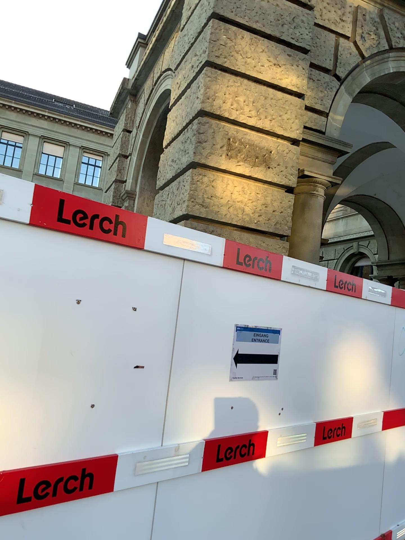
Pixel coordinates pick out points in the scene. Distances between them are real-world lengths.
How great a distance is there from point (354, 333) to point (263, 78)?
2794 mm

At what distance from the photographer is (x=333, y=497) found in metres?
3.10

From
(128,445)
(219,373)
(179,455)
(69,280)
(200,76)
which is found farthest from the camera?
(200,76)

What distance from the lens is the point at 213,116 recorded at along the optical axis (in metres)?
4.37

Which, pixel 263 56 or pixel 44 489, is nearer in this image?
pixel 44 489

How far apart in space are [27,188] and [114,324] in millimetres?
636

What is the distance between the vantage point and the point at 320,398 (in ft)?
9.78

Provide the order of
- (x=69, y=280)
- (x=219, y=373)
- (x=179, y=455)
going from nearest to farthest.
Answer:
(x=69, y=280) < (x=179, y=455) < (x=219, y=373)

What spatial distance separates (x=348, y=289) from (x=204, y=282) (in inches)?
56.4

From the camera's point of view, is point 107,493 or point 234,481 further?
point 234,481

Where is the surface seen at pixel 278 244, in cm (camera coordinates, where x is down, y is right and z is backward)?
(-20, 79, -461)

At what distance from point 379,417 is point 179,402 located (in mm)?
2209

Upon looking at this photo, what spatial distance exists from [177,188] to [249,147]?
821mm

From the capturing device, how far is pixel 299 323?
110 inches

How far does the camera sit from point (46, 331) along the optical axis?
5.40ft

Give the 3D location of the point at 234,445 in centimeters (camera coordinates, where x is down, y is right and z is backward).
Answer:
(95, 17, -235)

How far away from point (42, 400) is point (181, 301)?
0.75m

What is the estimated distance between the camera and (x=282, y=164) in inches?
183

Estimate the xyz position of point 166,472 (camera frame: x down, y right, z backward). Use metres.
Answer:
(0.95, -0.16, -2.05)

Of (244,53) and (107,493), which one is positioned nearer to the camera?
(107,493)

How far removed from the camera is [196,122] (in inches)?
172

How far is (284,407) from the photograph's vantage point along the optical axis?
2.69 metres

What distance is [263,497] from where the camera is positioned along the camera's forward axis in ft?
8.41
